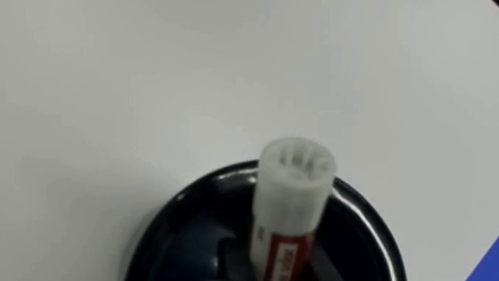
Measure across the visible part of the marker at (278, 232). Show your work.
Physical size: about 1.6 cm
Edge pixels: (252, 228), (314, 238)
Size in pixels = sqrt((314 - 252)^2 + (238 - 228)^2) = 63 px
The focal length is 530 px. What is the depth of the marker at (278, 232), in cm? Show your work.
Distance = focal length * physical size / size in pixels = 530 * 1.6 / 63 = 13.5 cm
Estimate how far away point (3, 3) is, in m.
0.266
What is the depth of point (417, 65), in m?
0.299
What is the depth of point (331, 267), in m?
0.146
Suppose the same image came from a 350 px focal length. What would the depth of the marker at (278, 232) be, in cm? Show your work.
Distance = focal length * physical size / size in pixels = 350 * 1.6 / 63 = 8.9 cm
